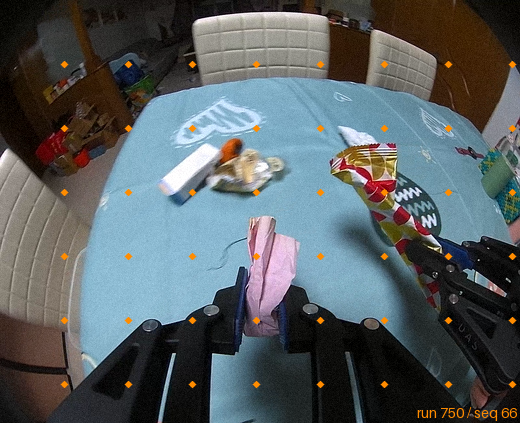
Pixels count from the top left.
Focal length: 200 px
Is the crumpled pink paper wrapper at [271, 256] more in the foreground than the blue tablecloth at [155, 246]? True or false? True
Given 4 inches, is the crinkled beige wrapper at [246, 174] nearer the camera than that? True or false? False
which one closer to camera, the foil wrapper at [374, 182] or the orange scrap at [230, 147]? The foil wrapper
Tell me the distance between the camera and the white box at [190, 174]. ~9.0 inches
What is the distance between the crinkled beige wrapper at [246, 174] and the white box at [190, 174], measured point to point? ~2.7 inches
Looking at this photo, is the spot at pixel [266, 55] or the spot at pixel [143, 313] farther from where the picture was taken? The spot at pixel [266, 55]
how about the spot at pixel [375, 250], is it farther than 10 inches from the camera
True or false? False
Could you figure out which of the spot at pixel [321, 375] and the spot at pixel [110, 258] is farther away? The spot at pixel [110, 258]
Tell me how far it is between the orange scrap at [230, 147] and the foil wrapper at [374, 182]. ~7.3 inches
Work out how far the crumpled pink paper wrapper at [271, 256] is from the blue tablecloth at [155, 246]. ~6.9 inches
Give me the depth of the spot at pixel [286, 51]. ~16.7 inches
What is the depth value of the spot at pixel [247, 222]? ~8.8 inches
